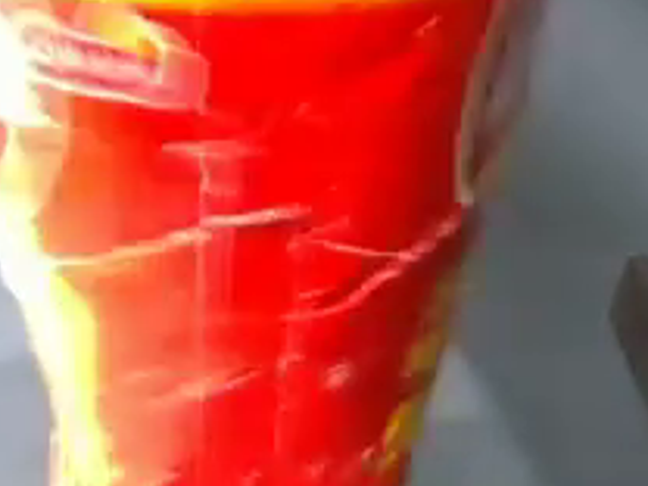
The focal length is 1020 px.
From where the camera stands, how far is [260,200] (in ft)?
0.346

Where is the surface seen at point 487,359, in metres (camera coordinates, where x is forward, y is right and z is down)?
(0.308, 0.046, 0.035)

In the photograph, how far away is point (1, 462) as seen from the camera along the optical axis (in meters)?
0.247

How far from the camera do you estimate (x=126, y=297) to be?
11.4cm

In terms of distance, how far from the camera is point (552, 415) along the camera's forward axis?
296 millimetres

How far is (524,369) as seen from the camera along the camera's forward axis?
1.011 feet

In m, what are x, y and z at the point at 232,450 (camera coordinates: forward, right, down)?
(0.129, -0.012, 0.027)

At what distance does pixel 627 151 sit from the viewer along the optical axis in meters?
0.394

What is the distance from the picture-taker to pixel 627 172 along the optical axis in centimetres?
38.5

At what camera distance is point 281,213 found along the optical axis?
0.107 metres

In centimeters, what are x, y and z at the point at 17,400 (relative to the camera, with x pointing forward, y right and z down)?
(26.3, -8.2, 4.2)

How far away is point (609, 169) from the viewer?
38.5 centimetres
